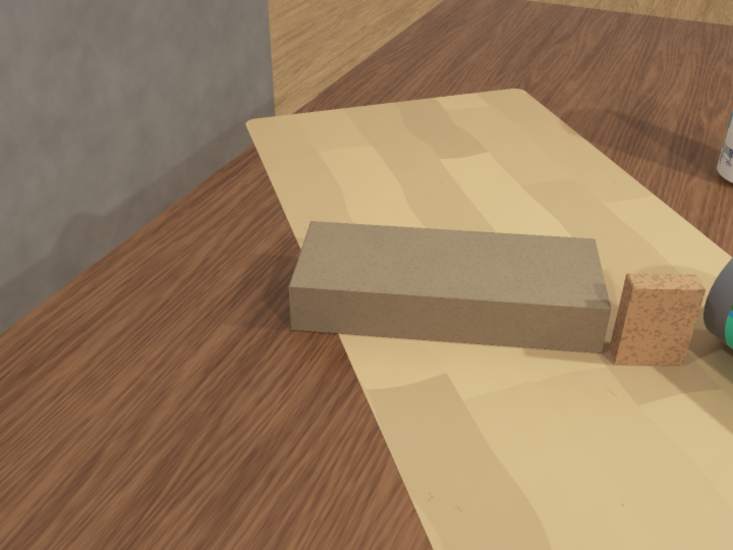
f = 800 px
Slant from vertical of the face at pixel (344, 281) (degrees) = 90°
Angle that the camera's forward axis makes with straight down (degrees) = 55°
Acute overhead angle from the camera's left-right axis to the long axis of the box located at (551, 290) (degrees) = 7°
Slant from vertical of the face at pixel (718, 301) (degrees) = 6°
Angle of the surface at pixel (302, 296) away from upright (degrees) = 0°
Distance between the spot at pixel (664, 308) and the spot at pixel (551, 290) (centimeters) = 6 cm
